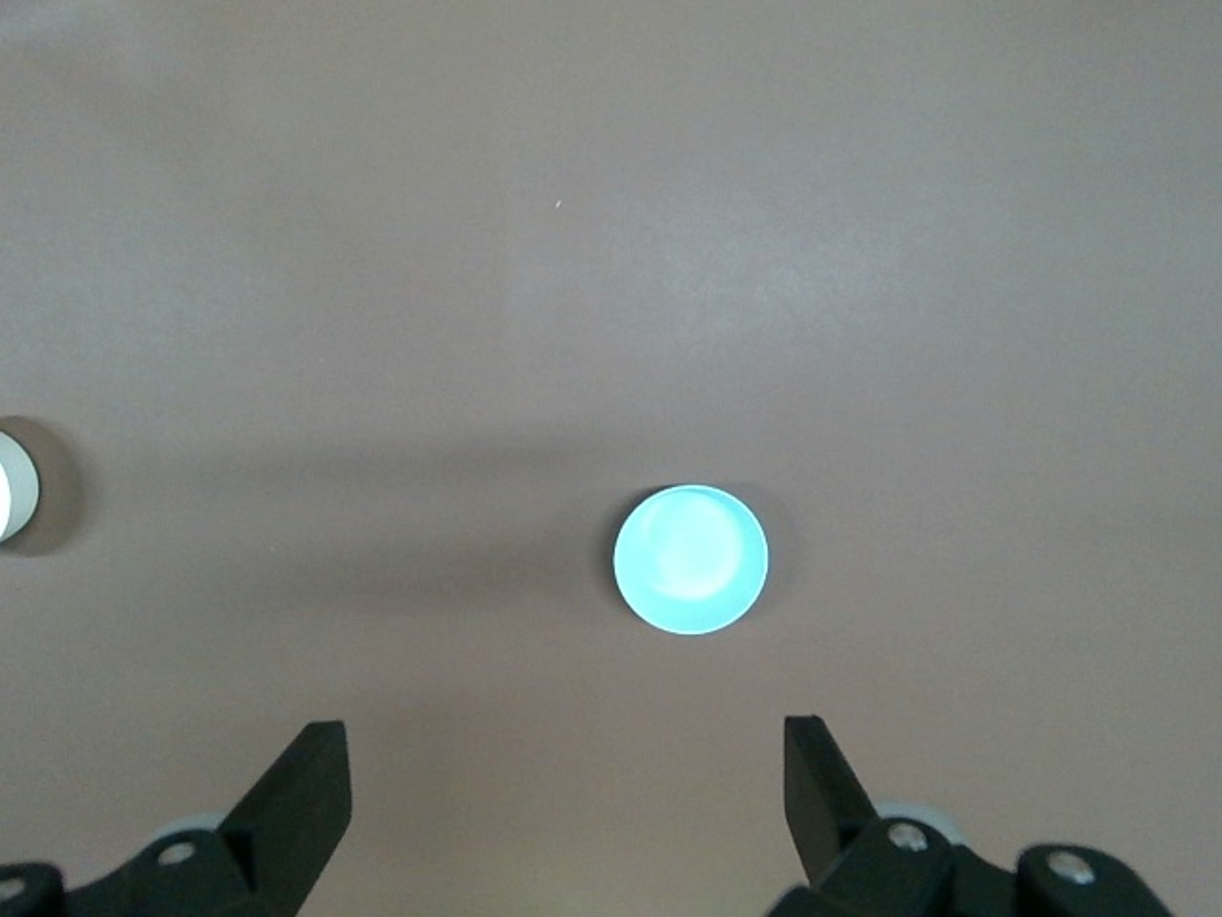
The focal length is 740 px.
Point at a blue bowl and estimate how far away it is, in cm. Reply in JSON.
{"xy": [690, 545], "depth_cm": 60.3}
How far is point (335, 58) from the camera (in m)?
0.56
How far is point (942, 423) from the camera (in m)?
0.59
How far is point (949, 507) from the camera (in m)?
0.60
